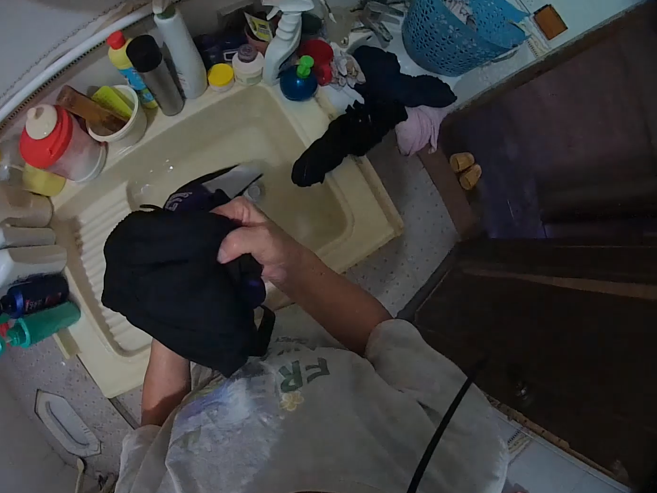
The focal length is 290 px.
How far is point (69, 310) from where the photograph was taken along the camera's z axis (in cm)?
41.9

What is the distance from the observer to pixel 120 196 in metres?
0.56

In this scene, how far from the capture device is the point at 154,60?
1.062 feet

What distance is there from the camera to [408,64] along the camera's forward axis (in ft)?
2.63

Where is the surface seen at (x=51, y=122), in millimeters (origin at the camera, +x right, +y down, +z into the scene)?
(-443, -204, 279)

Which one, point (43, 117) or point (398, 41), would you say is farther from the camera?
point (398, 41)

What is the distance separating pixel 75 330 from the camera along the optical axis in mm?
456

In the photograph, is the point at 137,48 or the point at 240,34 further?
the point at 240,34

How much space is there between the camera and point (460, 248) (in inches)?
61.68

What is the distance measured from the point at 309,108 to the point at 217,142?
36.7cm

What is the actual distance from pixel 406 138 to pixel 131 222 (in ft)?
2.33

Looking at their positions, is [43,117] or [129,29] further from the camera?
[129,29]

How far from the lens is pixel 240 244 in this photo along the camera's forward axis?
0.24 metres

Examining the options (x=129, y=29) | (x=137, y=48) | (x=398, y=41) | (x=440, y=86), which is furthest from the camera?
(x=398, y=41)

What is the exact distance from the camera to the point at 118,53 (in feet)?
0.94

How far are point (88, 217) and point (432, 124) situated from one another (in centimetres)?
92.4

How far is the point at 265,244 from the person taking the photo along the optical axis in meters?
0.26

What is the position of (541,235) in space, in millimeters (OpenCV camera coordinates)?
(1592, -54, 1720)

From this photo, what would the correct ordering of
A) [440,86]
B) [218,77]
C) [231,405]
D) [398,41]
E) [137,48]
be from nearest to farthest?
[231,405]
[137,48]
[218,77]
[440,86]
[398,41]

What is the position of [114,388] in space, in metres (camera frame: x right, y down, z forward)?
(-0.475, 0.346, 0.481)

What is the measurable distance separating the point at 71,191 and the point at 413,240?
1449 mm

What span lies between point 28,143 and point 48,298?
0.32m

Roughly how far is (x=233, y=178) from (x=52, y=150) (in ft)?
1.16
